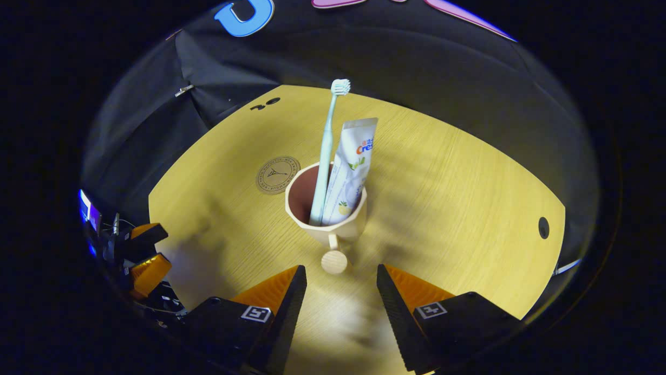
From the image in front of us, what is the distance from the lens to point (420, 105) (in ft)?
1.100

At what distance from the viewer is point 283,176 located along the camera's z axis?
1.012ft

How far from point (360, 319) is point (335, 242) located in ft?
0.454

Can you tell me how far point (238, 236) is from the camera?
25.0 cm

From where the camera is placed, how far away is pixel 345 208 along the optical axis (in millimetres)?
150

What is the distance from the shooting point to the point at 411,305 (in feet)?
0.226

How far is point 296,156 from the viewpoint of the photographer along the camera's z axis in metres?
0.333

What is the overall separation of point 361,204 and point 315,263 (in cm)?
12.8

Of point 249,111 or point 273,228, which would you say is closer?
point 273,228

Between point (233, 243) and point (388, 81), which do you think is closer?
point (233, 243)

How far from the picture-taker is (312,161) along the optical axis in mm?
319

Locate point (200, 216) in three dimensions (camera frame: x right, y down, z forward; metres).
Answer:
(-0.290, 0.070, 0.292)

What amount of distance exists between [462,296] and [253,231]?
0.281 m

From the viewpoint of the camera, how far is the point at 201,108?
2.228ft

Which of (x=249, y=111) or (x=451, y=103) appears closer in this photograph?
(x=451, y=103)

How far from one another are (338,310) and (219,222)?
0.266 metres

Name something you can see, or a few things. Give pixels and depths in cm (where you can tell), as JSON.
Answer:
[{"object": "beige faceted plastic cup", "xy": [355, 225]}, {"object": "pale green toothbrush", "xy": [326, 152], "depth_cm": 15.7}, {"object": "white toothpaste tube", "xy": [350, 171], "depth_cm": 12.7}]

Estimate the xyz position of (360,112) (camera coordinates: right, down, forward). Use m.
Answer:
(0.066, -0.209, 0.391)
